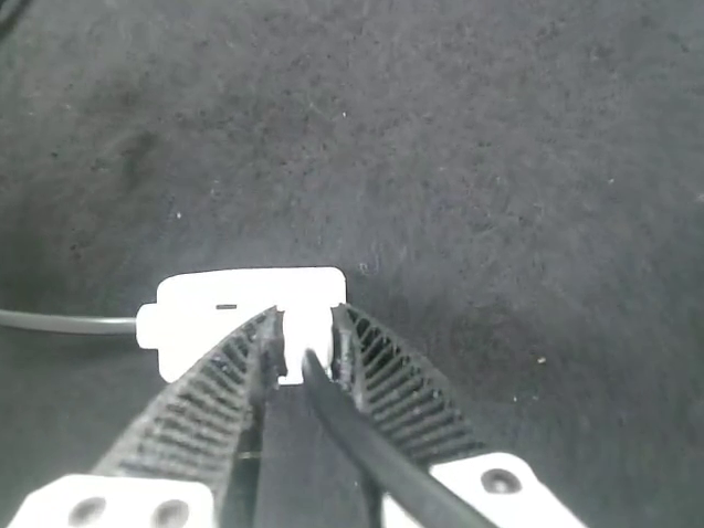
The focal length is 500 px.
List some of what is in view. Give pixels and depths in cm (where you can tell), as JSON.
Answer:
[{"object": "white plug", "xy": [247, 314], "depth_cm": 12.9}, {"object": "black cable", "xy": [363, 442]}]

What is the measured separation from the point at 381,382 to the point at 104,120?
111 mm

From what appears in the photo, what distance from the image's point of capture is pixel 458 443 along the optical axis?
0.288 ft

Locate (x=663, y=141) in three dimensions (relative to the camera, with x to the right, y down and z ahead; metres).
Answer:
(0.088, -0.034, 0.143)

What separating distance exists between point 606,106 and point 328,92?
0.259ft

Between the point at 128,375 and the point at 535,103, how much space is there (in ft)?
0.460

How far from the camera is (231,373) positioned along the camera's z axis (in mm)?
105

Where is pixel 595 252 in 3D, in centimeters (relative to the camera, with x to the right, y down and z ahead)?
(6.8, -0.3, 14.3)

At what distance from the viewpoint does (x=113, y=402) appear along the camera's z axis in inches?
5.71

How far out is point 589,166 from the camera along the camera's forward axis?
0.469 feet

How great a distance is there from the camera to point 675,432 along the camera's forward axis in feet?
0.465

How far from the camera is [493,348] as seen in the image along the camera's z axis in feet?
0.469

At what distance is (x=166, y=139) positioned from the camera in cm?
14.5

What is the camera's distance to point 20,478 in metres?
0.146

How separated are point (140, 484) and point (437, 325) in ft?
0.291
